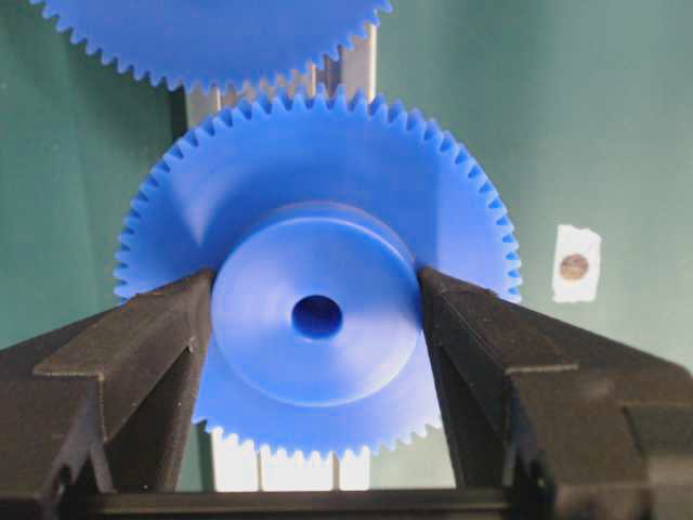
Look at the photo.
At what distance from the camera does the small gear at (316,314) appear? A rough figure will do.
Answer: 165 mm
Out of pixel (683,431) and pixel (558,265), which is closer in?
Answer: pixel (683,431)
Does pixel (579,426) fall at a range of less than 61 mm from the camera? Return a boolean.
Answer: false
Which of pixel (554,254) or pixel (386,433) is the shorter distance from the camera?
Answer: pixel (386,433)
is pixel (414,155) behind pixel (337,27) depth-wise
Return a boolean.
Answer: false
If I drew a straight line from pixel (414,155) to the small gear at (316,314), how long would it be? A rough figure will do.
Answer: 44 mm
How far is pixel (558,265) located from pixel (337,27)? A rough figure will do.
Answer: 141 mm
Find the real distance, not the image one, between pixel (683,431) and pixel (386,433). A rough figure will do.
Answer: 103 mm
